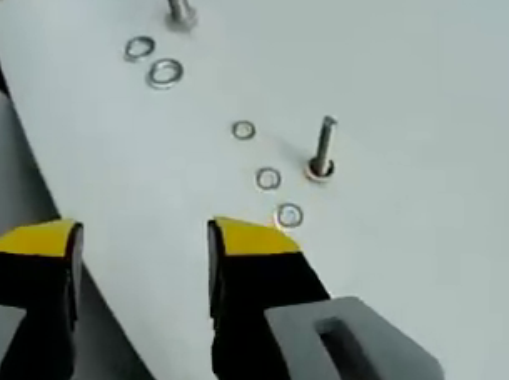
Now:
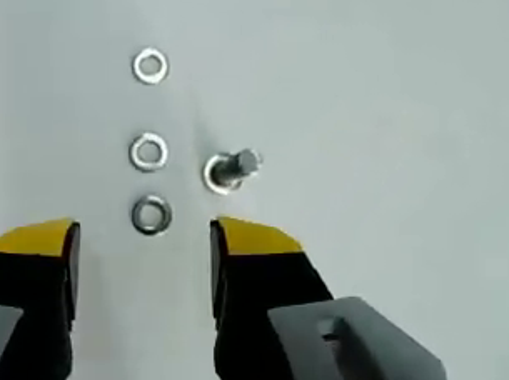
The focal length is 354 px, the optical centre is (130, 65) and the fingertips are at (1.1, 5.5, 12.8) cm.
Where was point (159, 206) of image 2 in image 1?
[294, 206]
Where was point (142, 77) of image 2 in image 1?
[240, 138]
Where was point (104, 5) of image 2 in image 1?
[194, 109]
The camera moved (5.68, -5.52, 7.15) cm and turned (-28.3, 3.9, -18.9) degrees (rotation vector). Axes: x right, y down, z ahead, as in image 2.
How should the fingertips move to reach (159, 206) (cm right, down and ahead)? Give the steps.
Match in image 1: (294, 206)
Lens distortion: too large to triangulate
Depth ≈ 15.9 cm
Right of the camera ≈ 1.4 cm
Down from the camera ≈ 6.8 cm
From the fingertips = (right, down, depth) − fingertips = (1.4, 6.8, 15.9) − (1.1, 5.5, 12.8) = (0.3, 1.3, 3.1) cm
Between the fingers? no
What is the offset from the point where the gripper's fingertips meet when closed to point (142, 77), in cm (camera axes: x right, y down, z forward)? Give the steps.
Match in image 1: (240, 138)
Lens distortion: too large to triangulate
Depth ≈ 18.3 cm
Right of the camera = (x − centre x) × depth / focal length = (142 − 130) × 18.3 / 354 = 0.6 cm
Down from the camera = (y − centre y) × depth / focal length = (77 − 65) × 18.3 / 354 = 0.6 cm
From the fingertips = (right, down, depth) − fingertips = (0.6, 0.6, 18.3) − (1.1, 5.5, 12.8) = (-0.5, -4.9, 5.5) cm
Between the fingers? no
